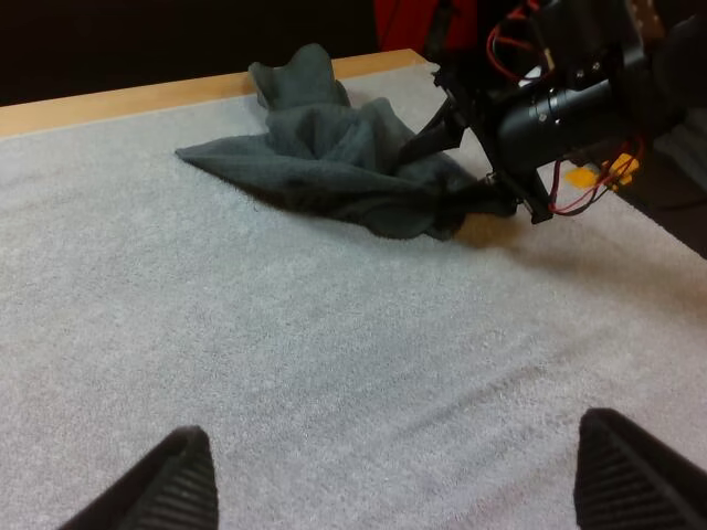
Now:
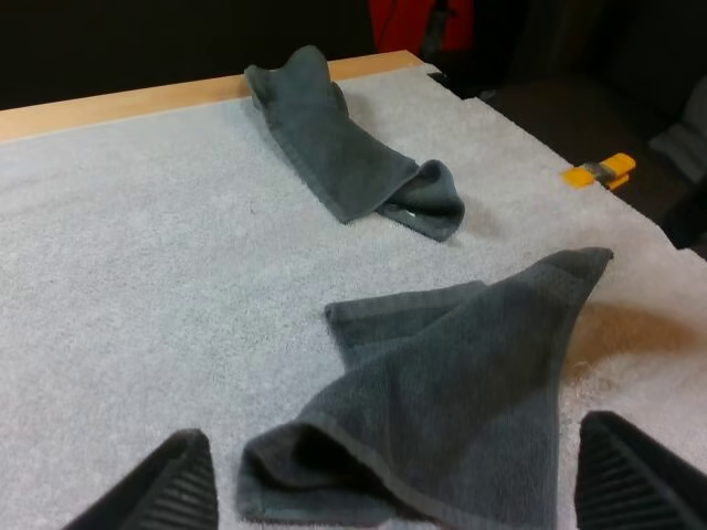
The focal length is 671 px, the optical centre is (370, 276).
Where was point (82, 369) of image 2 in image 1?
[84, 365]
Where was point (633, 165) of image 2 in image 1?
[636, 165]
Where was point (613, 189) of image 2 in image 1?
[616, 189]
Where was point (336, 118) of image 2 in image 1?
[340, 117]
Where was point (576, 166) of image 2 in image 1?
[579, 166]
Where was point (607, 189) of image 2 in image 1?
[609, 190]
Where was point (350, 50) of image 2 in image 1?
[354, 48]
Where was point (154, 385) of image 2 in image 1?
[156, 383]
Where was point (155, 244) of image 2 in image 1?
[158, 241]
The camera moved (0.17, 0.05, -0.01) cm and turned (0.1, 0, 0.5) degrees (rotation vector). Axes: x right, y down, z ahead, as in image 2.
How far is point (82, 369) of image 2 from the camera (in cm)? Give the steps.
Same point in image 1: (84, 365)
Lens distortion: small
Without the rotation = (84, 365) rotated by (-0.1, 0, -0.5) degrees = (85, 369)
Shift in x = 85 - 82 = 3 px, too small to triangulate
Estimated depth: about 37.3 cm
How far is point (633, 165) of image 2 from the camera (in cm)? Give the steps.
Same point in image 1: (636, 165)
Lens distortion: small
Without the rotation = (636, 165) rotated by (-0.1, 0, -0.5) degrees = (635, 164)
Shift in x = 635 - 633 = 2 px, too small to triangulate
Estimated depth: about 74.7 cm
